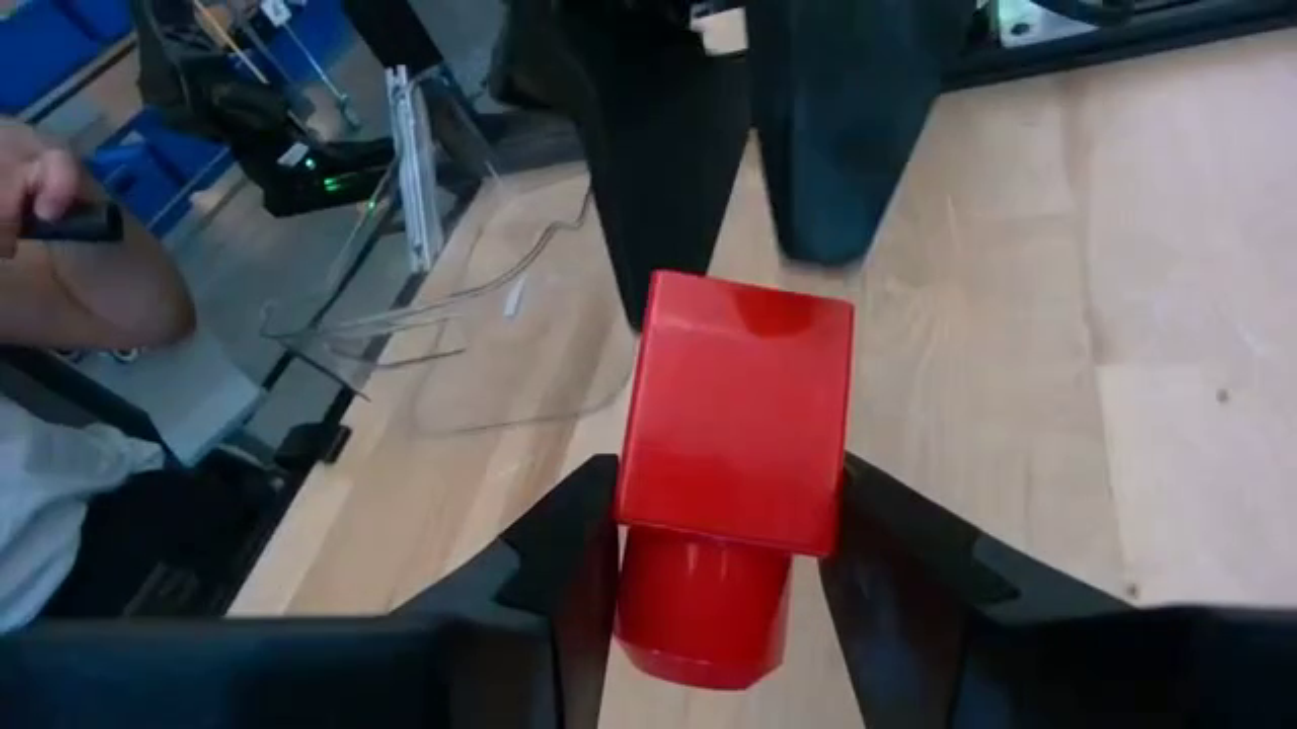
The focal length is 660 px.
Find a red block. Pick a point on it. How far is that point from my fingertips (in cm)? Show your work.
Where the fingertips would meet: at (716, 479), depth ≈ 10.9 cm
Red block: at (736, 428), depth ≈ 9.2 cm
Forward = object depth - fingertip depth = 9.2 - 10.9 = -1.7 cm
Right of the fingertips ≈ 0.1 cm
Down from the fingertips ≈ -1.0 cm
Total distance = √(forward² + right² + down²) = √((-1.7)² + 0.1² + (-1.0)²) = 2.0 cm
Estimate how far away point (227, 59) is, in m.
0.598
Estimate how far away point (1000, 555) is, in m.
0.070
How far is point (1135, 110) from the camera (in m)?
0.341
